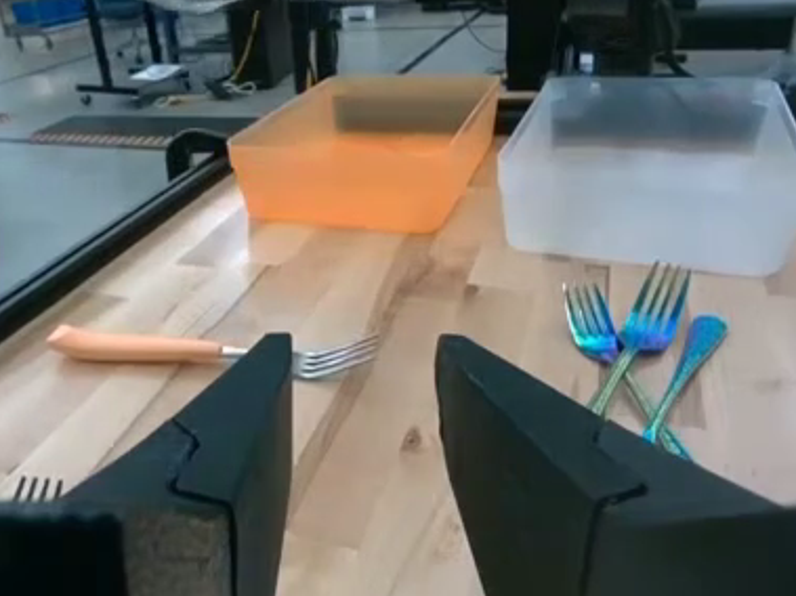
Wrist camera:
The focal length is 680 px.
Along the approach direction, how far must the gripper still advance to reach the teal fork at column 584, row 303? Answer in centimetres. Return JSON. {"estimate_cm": 28.1}
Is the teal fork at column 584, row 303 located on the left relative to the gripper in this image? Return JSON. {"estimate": false}
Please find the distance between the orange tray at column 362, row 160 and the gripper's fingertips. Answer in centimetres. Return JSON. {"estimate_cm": 41.1}
